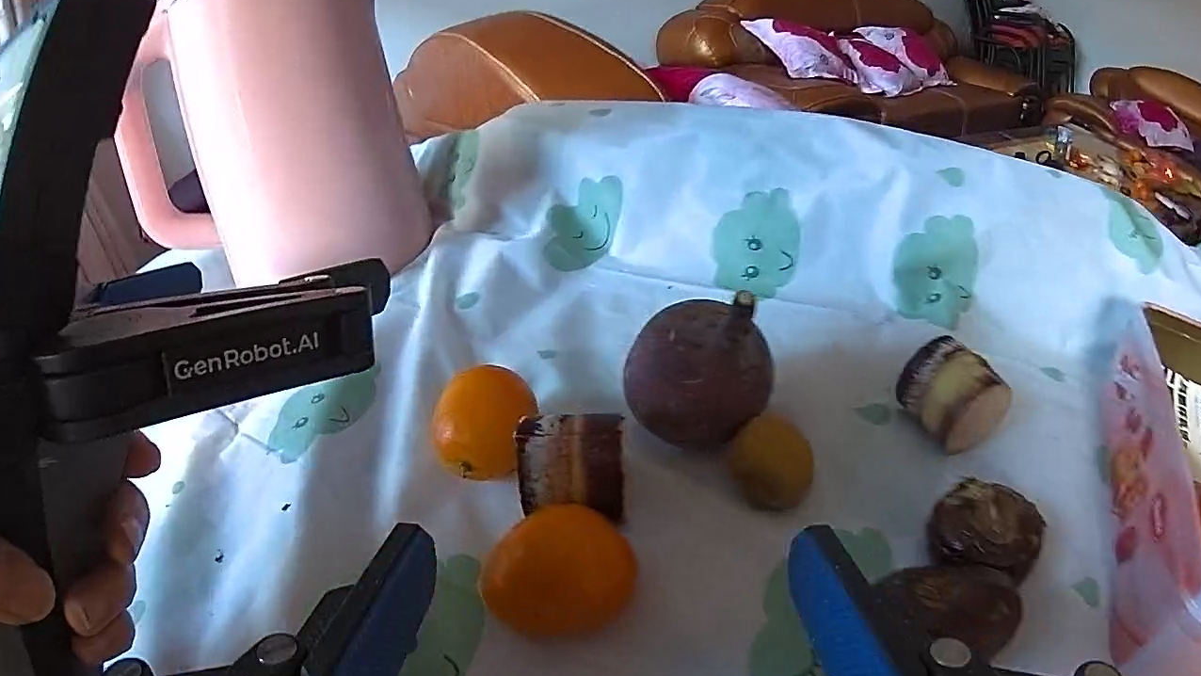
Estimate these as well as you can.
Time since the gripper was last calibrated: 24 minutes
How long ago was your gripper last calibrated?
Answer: My gripper was last calibrated 24 minutes ago.
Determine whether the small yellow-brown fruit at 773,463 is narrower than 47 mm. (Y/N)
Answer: Y
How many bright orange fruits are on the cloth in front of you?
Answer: There are two bright orange fruits on the cloth.
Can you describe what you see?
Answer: I see a table with a white cloth patterned with green smiling faces, holding orange fruits, a round purple item, cut stem-like pieces and other brown produce, with a large pink handled container behind them and brown sofas in the background.
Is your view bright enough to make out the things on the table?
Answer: Yes, there is enough light to see the things on the table clearly.
